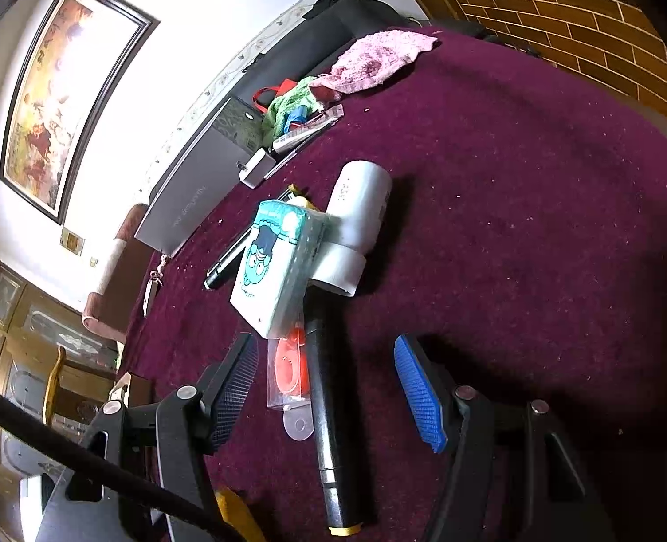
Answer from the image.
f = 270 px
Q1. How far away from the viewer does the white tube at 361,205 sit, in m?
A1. ~0.150 m

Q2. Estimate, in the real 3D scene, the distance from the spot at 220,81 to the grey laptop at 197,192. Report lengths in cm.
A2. ~130.5 cm

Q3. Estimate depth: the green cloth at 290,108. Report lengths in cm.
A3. ~37.0 cm

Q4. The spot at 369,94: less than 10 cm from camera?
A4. no

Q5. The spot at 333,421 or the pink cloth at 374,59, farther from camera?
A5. the pink cloth at 374,59

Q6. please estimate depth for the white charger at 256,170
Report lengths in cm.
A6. ~32.8 cm

